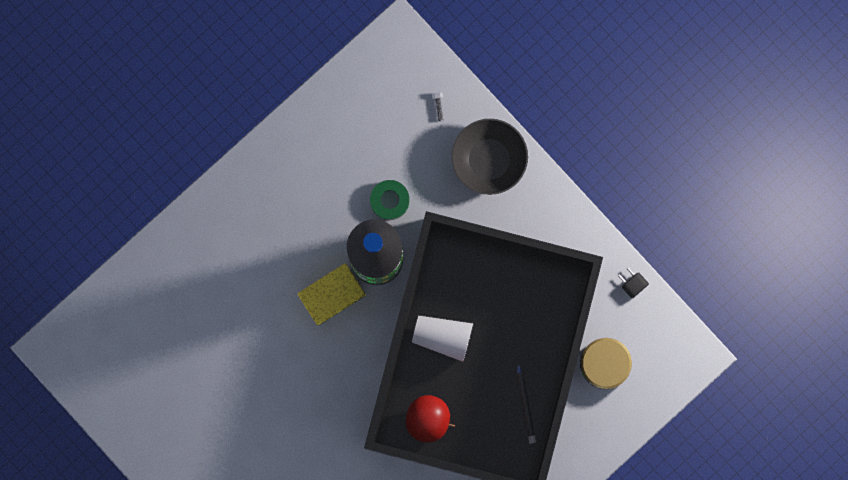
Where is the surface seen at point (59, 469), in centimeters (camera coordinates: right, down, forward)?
(-71.0, 44.7, 571.4)

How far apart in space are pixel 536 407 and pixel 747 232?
3.337ft

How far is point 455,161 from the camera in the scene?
4893mm

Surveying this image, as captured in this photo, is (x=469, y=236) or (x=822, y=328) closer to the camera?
(x=469, y=236)

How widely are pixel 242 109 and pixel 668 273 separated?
89.7 centimetres

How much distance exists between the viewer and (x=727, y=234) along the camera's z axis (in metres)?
5.749

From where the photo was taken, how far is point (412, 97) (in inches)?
194.33

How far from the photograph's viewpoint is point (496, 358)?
4.892 metres

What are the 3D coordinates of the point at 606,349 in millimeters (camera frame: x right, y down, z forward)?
(303, 182, 4860)

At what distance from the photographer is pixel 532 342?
192.69 inches

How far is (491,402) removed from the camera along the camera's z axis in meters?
4.885

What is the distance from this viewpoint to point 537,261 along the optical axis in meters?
4.907

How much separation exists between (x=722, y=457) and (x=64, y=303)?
146.4cm

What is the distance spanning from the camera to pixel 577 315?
16.070 ft

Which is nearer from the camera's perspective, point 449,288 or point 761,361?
point 449,288

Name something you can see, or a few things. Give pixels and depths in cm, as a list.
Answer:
- sponge (331,294): 487.4 cm
- can (605,363): 485.8 cm

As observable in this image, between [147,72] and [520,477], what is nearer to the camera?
[520,477]

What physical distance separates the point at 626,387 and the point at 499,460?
24.4 centimetres
